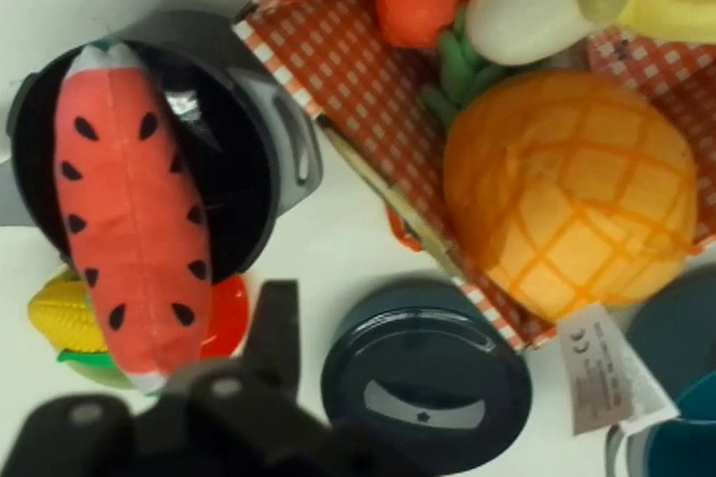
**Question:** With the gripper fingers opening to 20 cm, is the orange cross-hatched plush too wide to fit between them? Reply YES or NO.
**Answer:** NO.

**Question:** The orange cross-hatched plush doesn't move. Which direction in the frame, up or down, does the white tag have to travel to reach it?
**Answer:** Up.

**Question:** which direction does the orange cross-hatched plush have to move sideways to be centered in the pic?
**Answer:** Left.

